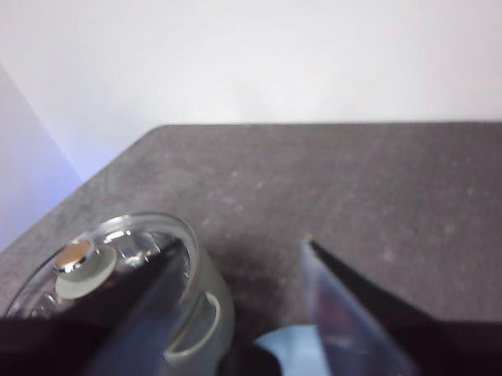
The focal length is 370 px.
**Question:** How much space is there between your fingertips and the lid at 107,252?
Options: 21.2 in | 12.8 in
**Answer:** 12.8 in

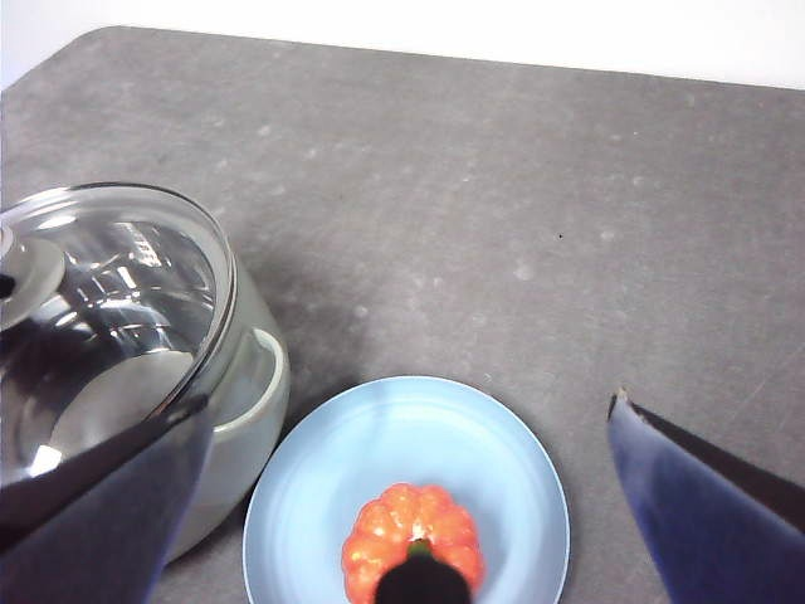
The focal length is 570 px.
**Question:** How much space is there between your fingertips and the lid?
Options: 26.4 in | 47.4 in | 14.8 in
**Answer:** 14.8 in

